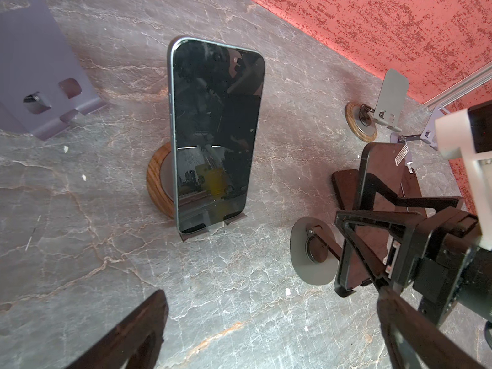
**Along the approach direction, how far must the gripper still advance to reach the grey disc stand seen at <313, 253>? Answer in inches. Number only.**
5.8

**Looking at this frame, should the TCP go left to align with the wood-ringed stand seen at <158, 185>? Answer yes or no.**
yes

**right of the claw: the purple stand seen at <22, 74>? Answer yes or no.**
no

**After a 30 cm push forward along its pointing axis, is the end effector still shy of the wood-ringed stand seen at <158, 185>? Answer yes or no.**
no

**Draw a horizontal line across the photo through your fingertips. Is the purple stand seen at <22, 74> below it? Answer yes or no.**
no

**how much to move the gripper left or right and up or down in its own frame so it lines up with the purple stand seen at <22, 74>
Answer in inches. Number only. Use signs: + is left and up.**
7.1, 3.2

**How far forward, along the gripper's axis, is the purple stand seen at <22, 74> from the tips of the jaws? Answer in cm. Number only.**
11.2

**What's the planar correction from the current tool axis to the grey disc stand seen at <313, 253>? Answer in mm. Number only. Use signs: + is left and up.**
-56, -121

